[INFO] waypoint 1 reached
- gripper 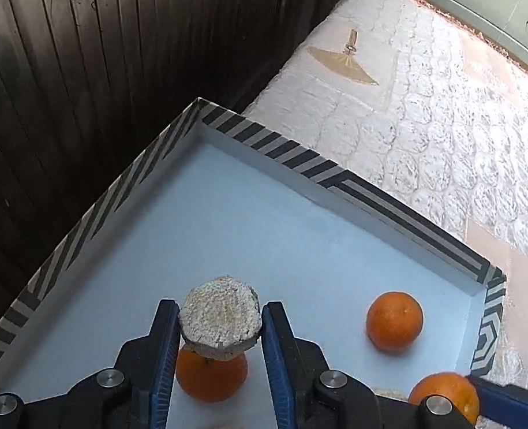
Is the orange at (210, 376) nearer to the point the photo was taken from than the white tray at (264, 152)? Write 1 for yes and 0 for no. 1
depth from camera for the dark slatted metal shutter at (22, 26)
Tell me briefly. Looks like 14.6 cm.
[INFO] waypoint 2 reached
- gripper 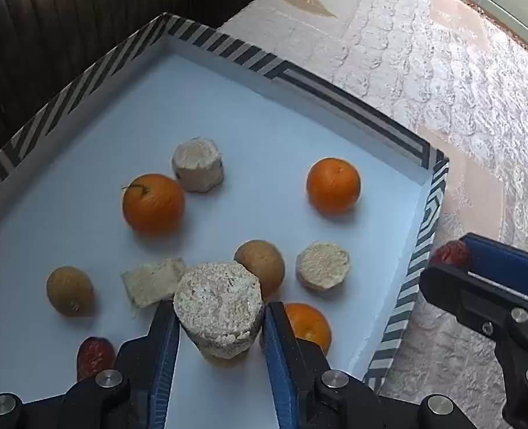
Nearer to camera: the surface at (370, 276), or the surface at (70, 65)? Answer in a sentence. The nearer one is the surface at (370, 276).
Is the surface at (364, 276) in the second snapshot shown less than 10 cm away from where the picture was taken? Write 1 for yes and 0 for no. 0
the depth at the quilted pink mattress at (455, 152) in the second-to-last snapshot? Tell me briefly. Maybe 29.1 cm.
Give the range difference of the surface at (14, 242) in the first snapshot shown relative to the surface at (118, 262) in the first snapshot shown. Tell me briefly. Roughly 3.8 cm farther from the camera.
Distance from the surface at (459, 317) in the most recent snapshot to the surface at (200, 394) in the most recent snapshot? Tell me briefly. roughly 12.2 cm
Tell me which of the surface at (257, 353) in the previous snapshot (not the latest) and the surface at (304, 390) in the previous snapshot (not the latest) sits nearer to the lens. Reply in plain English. Going with the surface at (304, 390) in the previous snapshot (not the latest).
